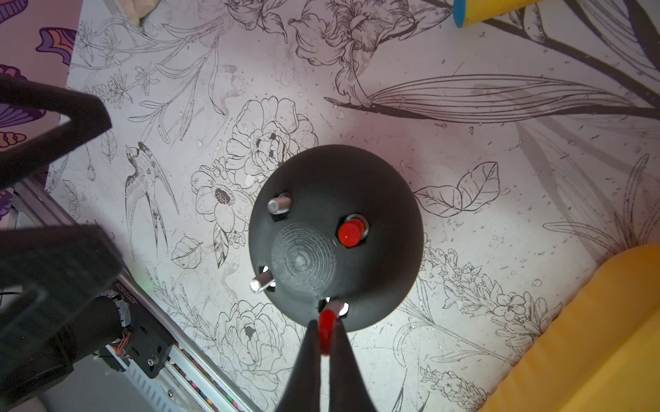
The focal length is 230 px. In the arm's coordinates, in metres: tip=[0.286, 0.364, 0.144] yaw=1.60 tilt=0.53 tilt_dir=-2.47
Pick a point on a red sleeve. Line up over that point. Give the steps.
Red sleeve: at (326, 329)
Spot straight below the gripper: (336, 314)
Error right in the image: about 0.001 m
Error up in the image: about 0.003 m
Image right, in the arm's axes = (cos(yaw), sin(yaw)) = (cos(1.60), sin(1.60)) = (-0.029, 1.000)
Image up, in the arm's axes = (-sin(yaw), cos(yaw)) = (-1.000, -0.029)
Move = error right * image right + error up * image up = 0.001 * (-0.029, 1.000) + 0.003 * (-1.000, -0.029) = (-0.003, 0.001) m
Target = tip + move = (0.286, 0.364) + (-0.003, 0.001) = (0.283, 0.365) m
Length of the move = sqrt((-0.003)^2 + 0.001^2) = 0.003 m
Lined up before the move (within 0.02 m)? 0.003 < 0.02, so yes
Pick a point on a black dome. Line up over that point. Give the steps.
Black dome: at (374, 178)
Spot straight below the gripper: (336, 314)
Error right in the image: about 0.014 m
Error up in the image: about 0.062 m
Image right, in the arm's axes = (cos(yaw), sin(yaw)) = (cos(1.60), sin(1.60)) = (-0.029, 1.000)
Image up, in the arm's axes = (-sin(yaw), cos(yaw)) = (-1.000, -0.029)
Move = error right * image right + error up * image up = 0.014 * (-0.029, 1.000) + 0.062 * (-1.000, -0.029) = (-0.062, 0.012) m
Target = tip + move = (0.286, 0.364) + (-0.062, 0.012) = (0.224, 0.376) m
Length of the move = sqrt((-0.062)^2 + 0.012^2) = 0.063 m
Lined up before the move (within 0.02 m)? 0.063 >= 0.02, so no
